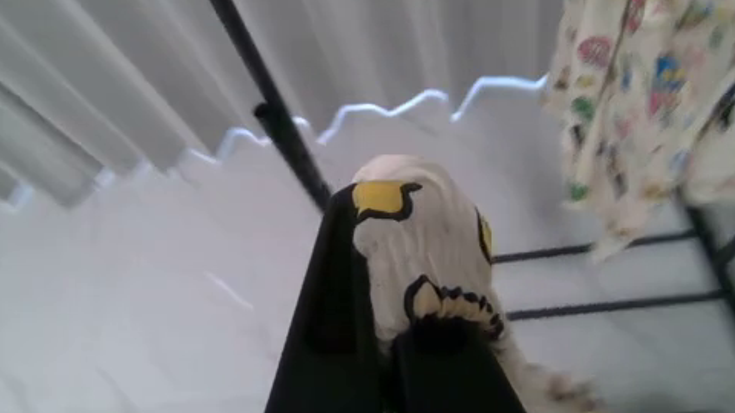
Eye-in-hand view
> The surface at (653,260) is less than 50 centimetres from camera, true?
No.
> How do the surface at (625,344) and the surface at (43,351) compare, which is closer to the camera?
The surface at (625,344).
> Tell which is farther away: the surface at (144,107) or the surface at (567,285).
The surface at (144,107).
> What is the depth value of the surface at (544,43) (centimetres)? A rough figure will do. Spell it out.
One hundred thirty-four centimetres.
> How far away from the viewer does the surface at (144,22) sit (centimetres)? A rough figure will do. Spell it out.
One hundred nineteen centimetres.
> Roughly how far is the surface at (144,107) from the surface at (43,351) in the actual scene (centimetres)? A rough figure will do. Spell it out.
Eighty centimetres.
